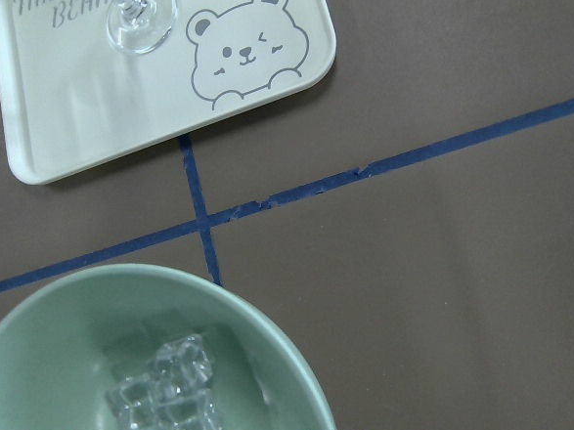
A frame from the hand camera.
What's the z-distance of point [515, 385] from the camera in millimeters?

about 294 millimetres

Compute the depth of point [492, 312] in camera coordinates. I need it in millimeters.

about 302 millimetres

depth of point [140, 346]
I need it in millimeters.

about 202 millimetres

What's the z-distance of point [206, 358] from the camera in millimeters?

about 202 millimetres

